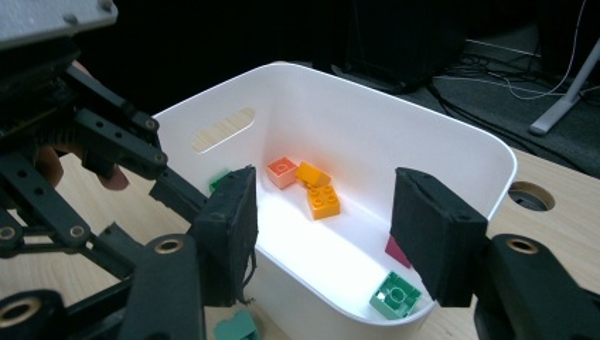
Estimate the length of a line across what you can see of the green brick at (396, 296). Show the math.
Real span: about 3.6 cm
Opposite edges: (383, 314), (408, 282)
Apparent span = sqrt((408 - 383)^2 + (314 - 282)^2) = 41 px
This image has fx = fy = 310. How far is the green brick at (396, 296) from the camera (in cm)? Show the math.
Distance from the camera = focal length * real span / apparent span = 310 * 3.6 / 41 = 27.2 cm
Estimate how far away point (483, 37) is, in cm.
209.3
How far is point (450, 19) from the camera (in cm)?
170.2
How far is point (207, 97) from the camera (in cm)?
30.2
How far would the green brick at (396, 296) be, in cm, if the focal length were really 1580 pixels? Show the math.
Distance from the camera = focal length * real span / apparent span = 1580 * 3.6 / 41 = 138.7 cm
